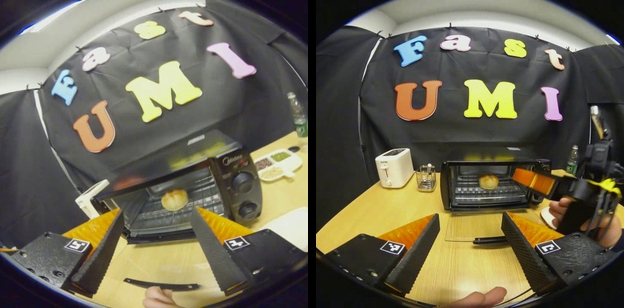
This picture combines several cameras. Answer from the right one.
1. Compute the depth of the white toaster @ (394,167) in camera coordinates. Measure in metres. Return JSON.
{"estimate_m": 0.478}
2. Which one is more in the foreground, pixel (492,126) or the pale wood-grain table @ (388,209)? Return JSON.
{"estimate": "pale wood-grain table @ (388,209)"}
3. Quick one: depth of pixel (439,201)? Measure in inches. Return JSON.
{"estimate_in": 17.2}
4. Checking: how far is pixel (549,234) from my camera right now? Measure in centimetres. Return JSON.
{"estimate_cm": 7.9}
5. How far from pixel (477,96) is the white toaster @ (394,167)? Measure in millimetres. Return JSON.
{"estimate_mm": 616}
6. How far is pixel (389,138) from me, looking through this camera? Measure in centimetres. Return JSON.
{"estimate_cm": 72.3}
